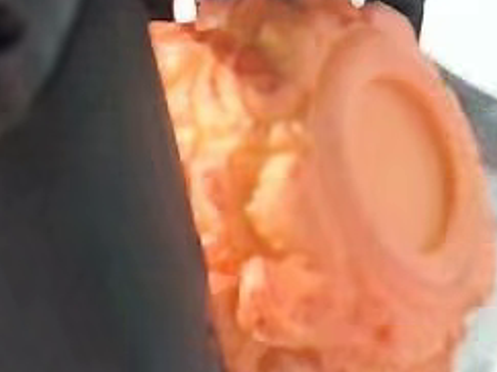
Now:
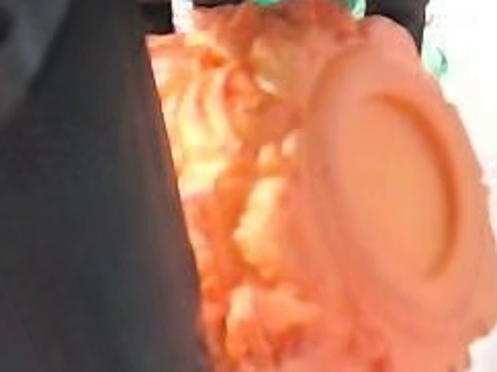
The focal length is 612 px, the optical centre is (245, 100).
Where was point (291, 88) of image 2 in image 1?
moved
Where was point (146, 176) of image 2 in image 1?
on the gripper
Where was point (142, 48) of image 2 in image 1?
on the gripper
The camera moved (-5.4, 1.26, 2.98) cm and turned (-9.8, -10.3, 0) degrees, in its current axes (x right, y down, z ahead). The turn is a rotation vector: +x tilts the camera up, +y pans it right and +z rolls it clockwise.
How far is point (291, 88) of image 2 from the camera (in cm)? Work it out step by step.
In image 1: it moved, so can't triangulate
Depth by eye ≈ 9.9 cm
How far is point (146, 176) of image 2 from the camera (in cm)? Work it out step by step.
In image 1: it moves with the camera, so can't triangulate
Depth by eye ≈ 5.9 cm
